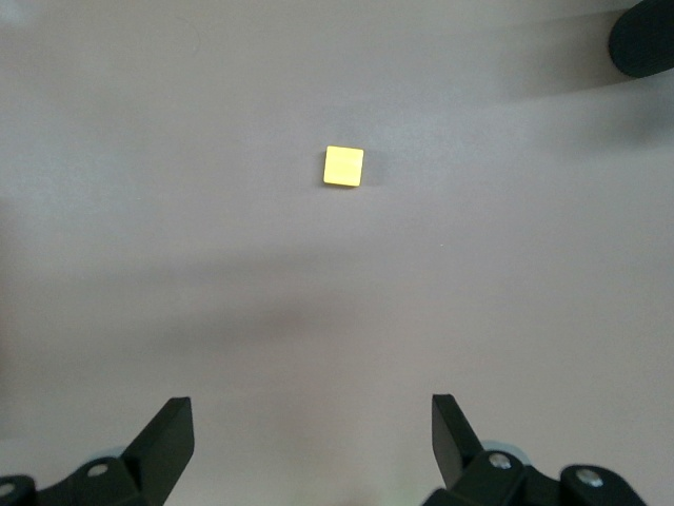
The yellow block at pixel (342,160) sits 55 cm from the camera.
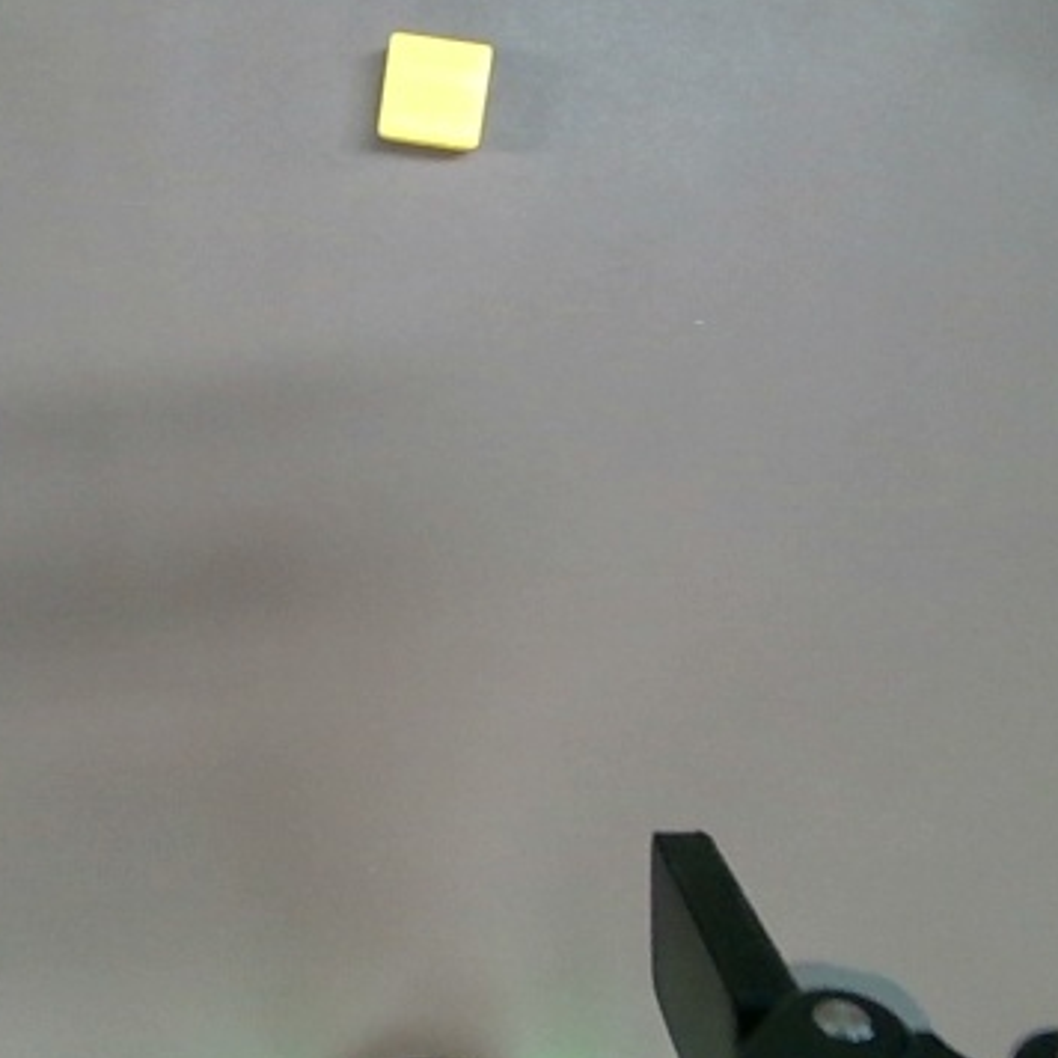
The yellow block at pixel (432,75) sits 56 cm from the camera.
